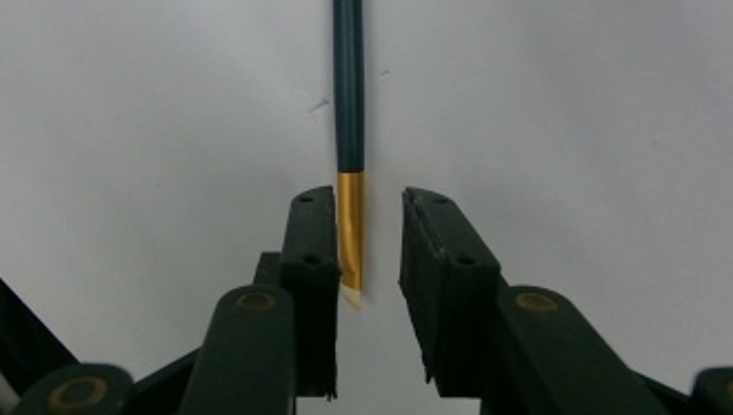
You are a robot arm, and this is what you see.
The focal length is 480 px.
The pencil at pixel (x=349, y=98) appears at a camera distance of 12.5cm.
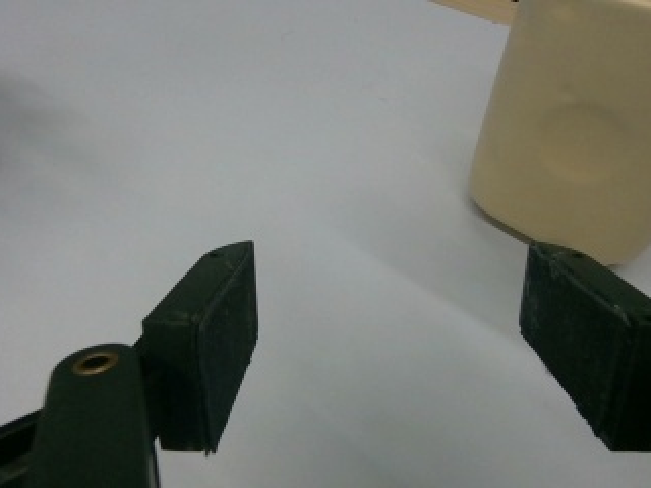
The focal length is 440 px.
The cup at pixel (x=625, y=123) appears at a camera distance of 13.9cm.
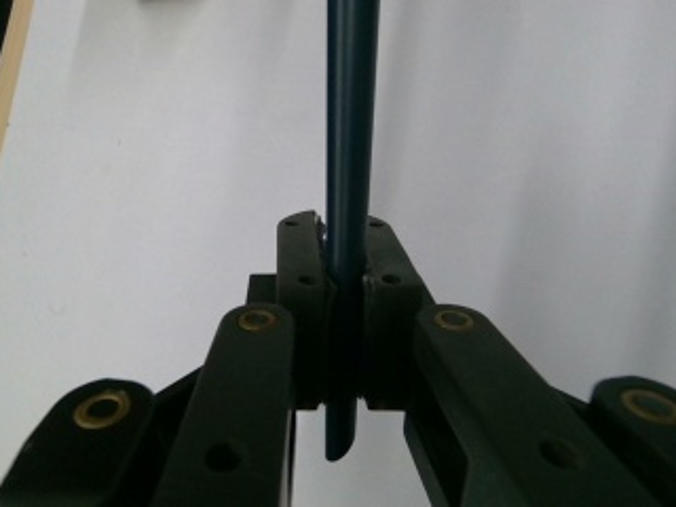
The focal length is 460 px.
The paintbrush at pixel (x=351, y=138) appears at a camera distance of 7.7cm.
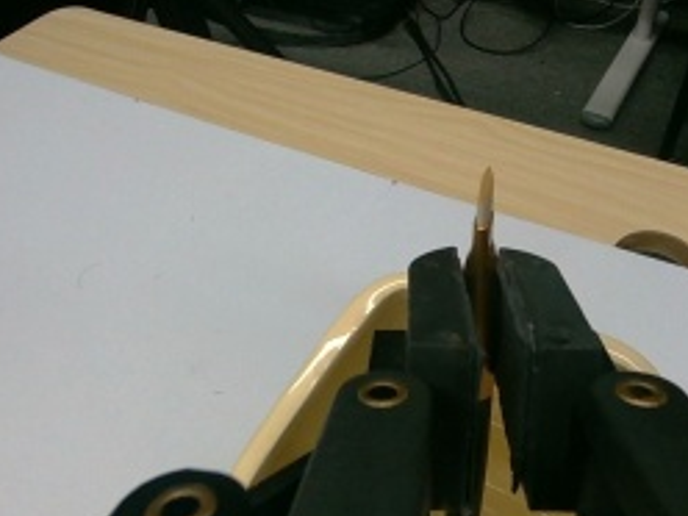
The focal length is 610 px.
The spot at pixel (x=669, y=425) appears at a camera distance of 6.0cm.
